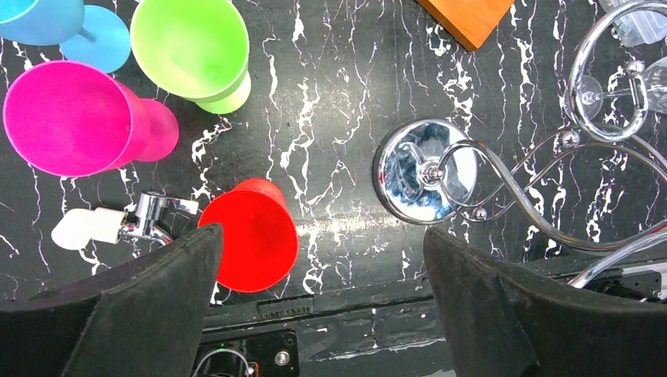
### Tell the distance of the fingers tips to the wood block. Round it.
0.42 m

